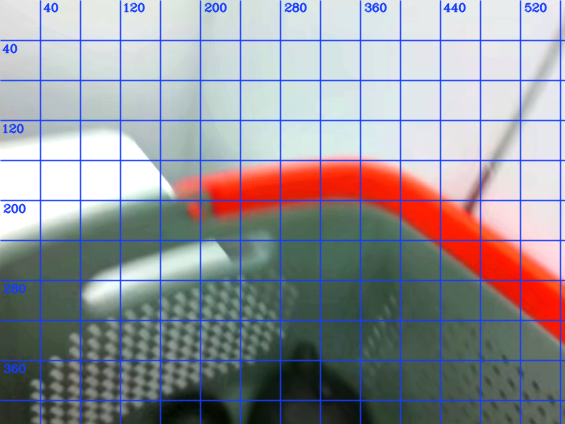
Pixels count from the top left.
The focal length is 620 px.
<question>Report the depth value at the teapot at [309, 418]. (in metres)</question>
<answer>0.386 m.</answer>
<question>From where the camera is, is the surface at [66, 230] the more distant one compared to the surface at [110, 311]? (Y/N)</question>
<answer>N.</answer>
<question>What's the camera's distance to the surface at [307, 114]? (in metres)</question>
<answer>0.549 m.</answer>
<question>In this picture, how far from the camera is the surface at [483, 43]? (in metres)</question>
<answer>0.374 m.</answer>
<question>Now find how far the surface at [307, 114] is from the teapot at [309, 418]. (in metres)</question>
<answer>0.268 m.</answer>
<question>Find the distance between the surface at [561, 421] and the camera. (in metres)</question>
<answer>0.323 m.</answer>
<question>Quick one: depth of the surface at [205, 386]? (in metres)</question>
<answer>0.417 m.</answer>
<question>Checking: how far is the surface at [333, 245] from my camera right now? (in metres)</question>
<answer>0.393 m.</answer>
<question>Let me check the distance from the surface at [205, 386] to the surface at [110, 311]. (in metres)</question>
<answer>0.125 m.</answer>
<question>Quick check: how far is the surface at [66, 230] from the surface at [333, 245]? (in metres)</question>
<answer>0.176 m.</answer>
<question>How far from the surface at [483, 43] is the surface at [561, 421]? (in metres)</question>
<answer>0.213 m.</answer>
